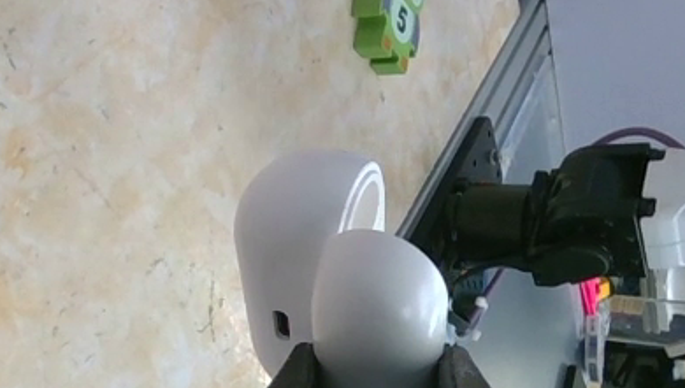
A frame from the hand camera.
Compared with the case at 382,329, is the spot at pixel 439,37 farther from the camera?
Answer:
Yes
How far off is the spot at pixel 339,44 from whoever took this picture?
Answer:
That's 43.5 centimetres.
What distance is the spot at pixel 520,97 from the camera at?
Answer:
Somewhere near 72.0 centimetres.
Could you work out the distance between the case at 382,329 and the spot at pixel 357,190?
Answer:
approx 2.7 centimetres
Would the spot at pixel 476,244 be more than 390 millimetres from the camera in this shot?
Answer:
Yes
